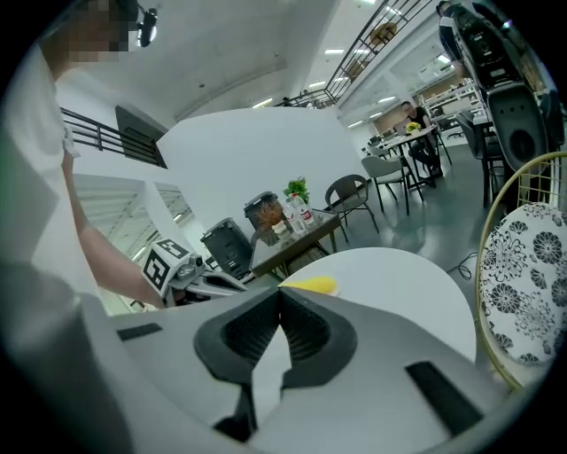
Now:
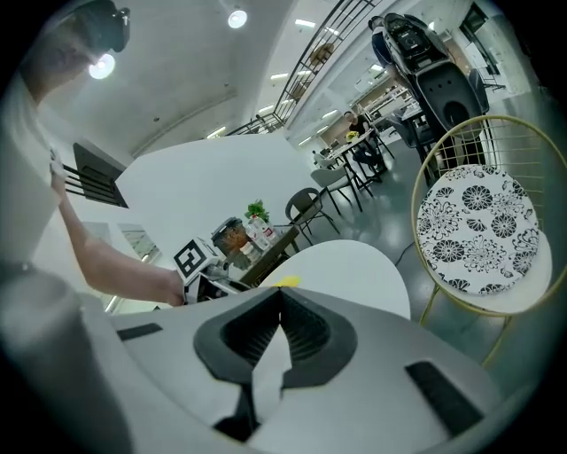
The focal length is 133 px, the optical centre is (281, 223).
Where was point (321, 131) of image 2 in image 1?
[374, 117]
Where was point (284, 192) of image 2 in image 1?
[326, 175]
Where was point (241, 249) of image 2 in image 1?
[273, 227]
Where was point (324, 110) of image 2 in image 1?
[381, 94]
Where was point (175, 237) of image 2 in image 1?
[211, 203]
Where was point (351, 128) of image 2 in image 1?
[409, 119]
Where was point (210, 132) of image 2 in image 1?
[256, 102]
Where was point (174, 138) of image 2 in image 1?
[218, 106]
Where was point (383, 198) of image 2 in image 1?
[433, 206]
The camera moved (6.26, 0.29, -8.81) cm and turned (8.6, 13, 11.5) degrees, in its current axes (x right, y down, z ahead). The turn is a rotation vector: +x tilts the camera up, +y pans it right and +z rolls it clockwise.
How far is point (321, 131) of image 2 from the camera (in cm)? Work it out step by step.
Match in image 1: (374, 117)
Lens distortion: too large to triangulate
Estimated depth: about 450.5 cm
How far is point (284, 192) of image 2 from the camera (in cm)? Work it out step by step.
Match in image 1: (326, 175)
Lens distortion: small
With the camera's turn undone = (326, 175) rotated by (-8.6, -13, -11.5) degrees = (286, 194)
Shift in x = 286 - 284 = 2 px, too small to triangulate
Estimated depth: about 299.4 cm
